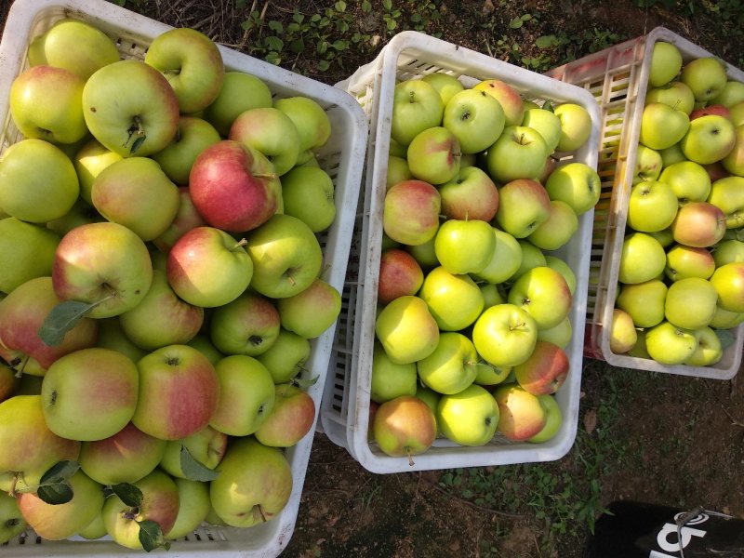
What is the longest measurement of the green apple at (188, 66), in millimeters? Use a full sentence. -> The true length of the green apple at (188, 66), not its pixel size, is 76 millimetres.
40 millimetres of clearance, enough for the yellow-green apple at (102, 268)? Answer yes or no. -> no
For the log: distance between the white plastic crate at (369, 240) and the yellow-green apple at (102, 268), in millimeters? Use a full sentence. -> The actual distance between the white plastic crate at (369, 240) and the yellow-green apple at (102, 268) is close to 295 millimetres.
